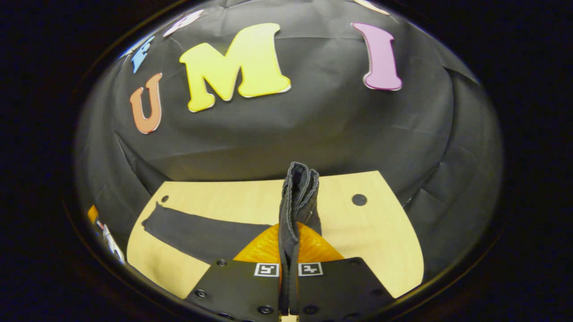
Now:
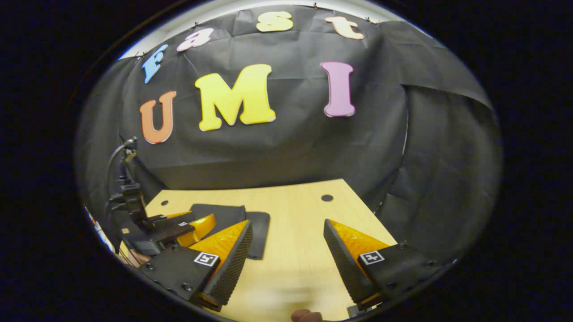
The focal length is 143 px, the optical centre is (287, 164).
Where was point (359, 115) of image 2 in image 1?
[405, 92]
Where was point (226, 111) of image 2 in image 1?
[219, 83]
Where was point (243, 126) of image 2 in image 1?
[244, 102]
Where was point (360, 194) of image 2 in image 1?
[395, 189]
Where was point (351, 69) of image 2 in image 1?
[391, 36]
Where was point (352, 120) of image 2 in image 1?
[396, 98]
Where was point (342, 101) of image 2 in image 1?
[386, 72]
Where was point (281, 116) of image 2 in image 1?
[300, 84]
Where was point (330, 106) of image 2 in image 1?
[371, 75]
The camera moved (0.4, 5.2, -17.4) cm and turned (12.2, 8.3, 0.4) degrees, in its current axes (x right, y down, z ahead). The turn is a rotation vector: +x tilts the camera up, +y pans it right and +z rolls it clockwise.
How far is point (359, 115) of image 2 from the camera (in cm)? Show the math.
In image 1: (405, 92)
Lens distortion: too large to triangulate
Estimated depth ~ 55.0 cm
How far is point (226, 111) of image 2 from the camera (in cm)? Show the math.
In image 1: (219, 83)
Lens distortion: too large to triangulate
Estimated depth ~ 51.8 cm
